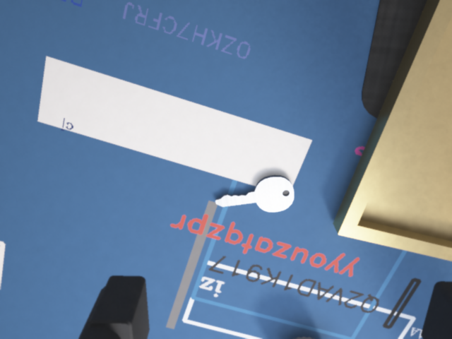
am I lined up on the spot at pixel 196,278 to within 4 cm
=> nope
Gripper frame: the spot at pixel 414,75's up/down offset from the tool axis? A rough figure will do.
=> up by 5 cm
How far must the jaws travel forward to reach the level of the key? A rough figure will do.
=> approx. 10 cm
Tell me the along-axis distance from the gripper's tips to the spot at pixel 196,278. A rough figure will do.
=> approx. 10 cm
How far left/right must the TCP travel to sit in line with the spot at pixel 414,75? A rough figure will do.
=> right by 7 cm
